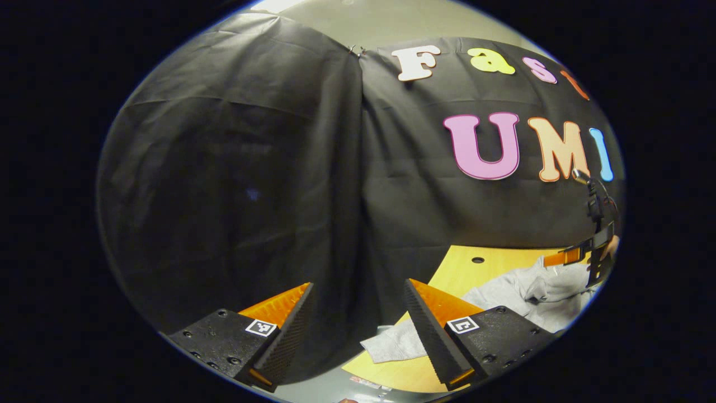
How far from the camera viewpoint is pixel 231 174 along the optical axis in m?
0.309

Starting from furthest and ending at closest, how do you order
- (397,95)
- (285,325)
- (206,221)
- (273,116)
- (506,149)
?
1. (397,95)
2. (506,149)
3. (273,116)
4. (206,221)
5. (285,325)

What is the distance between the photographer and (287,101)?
1.299ft

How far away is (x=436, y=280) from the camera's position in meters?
0.482

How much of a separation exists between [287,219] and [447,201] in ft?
1.971

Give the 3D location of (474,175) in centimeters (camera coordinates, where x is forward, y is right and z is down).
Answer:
(58.7, 45.7, -12.3)

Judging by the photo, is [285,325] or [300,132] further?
[300,132]

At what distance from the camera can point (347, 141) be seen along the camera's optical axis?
634 mm

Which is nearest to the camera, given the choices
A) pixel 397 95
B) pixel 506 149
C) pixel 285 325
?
pixel 285 325

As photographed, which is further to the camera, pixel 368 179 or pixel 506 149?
pixel 368 179

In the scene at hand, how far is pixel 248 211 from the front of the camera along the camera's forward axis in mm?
348

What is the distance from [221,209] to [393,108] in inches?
30.90

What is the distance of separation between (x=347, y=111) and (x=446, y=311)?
0.745 meters

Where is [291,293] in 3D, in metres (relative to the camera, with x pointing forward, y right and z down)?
(0.120, -0.053, 0.082)

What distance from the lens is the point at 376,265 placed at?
2.862 ft

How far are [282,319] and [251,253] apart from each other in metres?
0.340

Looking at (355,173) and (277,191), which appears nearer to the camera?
(277,191)

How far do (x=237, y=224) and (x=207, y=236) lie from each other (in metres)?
0.079

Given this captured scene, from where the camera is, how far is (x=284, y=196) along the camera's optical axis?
426mm

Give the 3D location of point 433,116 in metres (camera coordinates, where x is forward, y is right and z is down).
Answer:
(0.623, 0.319, -0.413)

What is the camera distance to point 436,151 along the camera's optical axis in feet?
2.152

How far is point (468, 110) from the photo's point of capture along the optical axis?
1.748 ft

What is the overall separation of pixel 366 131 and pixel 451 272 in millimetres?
759
